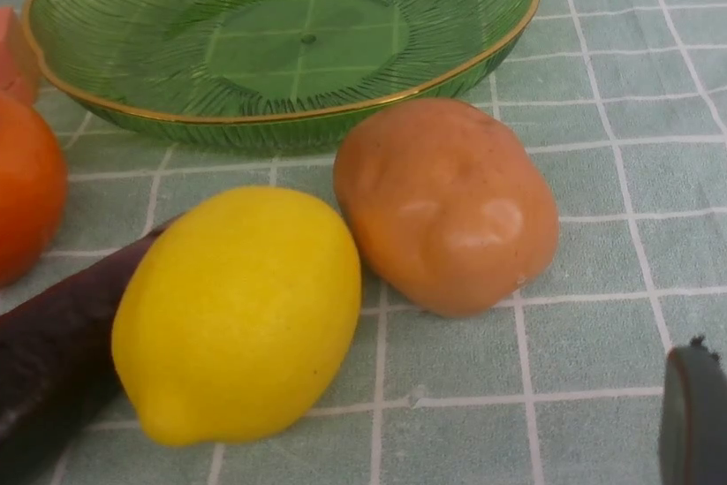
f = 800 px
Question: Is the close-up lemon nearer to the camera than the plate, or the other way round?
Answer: That's the close-up lemon.

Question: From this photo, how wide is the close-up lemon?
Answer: Looks like 6.8 centimeters.

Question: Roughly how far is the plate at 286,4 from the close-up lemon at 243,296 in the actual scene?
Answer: Around 26.8 centimeters.

